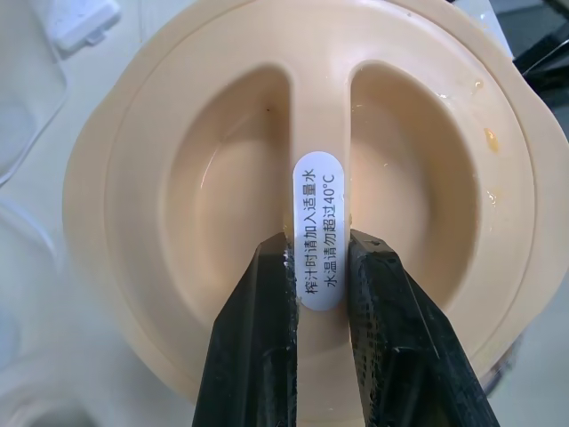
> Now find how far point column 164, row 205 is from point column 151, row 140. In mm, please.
19 mm
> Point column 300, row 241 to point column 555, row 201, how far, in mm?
71 mm
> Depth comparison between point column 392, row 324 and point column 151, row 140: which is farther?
point column 151, row 140
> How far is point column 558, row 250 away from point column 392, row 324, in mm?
64 mm
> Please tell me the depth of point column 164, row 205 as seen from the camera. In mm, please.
100 mm
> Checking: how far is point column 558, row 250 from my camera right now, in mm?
95 mm
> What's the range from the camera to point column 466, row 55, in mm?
100 mm
